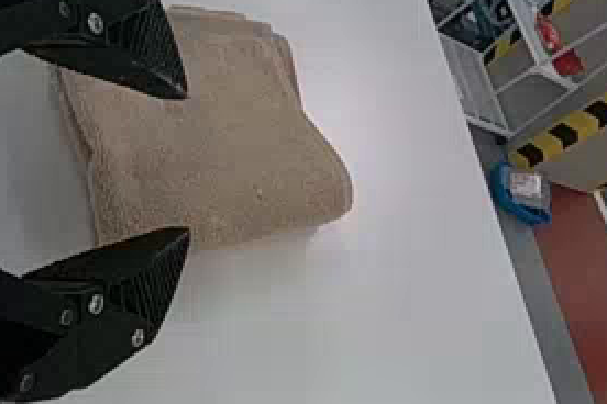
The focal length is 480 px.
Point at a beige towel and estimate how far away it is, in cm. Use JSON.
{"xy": [218, 163], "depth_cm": 32.6}
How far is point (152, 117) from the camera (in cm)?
31.9
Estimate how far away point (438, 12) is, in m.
2.726
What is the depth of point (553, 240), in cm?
236.6
